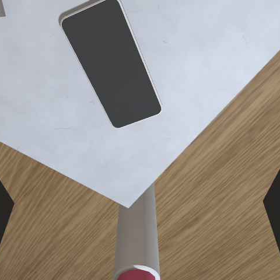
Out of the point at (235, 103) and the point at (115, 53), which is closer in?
The point at (115, 53).
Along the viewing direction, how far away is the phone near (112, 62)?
34.7 centimeters.
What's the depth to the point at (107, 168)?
43.9 centimeters.
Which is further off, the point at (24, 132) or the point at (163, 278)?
The point at (163, 278).
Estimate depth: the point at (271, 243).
160.0 centimeters.
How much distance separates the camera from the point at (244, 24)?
33.3 centimeters.
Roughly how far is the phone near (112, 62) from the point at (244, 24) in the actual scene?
15.8 centimeters.
